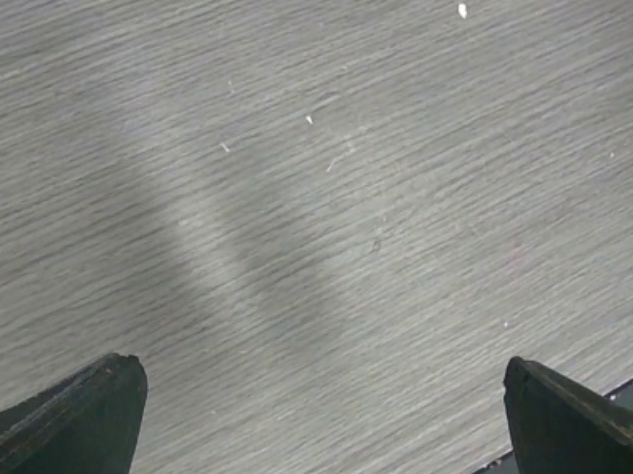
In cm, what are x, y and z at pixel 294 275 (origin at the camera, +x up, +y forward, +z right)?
(-1.6, 25.0, -0.8)

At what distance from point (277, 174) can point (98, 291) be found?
0.080m

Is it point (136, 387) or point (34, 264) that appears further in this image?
point (34, 264)

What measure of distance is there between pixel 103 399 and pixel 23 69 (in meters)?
0.145

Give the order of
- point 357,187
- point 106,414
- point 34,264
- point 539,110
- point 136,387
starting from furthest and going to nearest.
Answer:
point 539,110
point 357,187
point 34,264
point 136,387
point 106,414

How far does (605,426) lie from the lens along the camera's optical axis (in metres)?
0.094

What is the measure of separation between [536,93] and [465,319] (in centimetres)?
10.3

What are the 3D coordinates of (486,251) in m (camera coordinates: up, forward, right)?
(-0.006, 0.273, 0.074)

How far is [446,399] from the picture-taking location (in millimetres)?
271

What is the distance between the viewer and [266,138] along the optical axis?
245 mm

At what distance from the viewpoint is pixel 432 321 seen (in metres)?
0.267

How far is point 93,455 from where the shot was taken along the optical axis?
0.116 meters

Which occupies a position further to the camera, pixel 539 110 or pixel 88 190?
pixel 539 110

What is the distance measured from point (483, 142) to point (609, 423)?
0.189 meters

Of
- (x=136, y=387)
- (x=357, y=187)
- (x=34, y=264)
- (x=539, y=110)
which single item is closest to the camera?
(x=136, y=387)

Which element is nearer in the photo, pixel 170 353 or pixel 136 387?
pixel 136 387

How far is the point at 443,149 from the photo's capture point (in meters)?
0.265

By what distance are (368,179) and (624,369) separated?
161mm

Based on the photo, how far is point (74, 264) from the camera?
0.748 ft

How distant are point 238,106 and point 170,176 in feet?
0.121

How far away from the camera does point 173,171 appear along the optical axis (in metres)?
0.236

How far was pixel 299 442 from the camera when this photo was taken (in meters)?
0.253

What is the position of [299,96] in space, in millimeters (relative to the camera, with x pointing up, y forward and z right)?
(54, 248, -6)
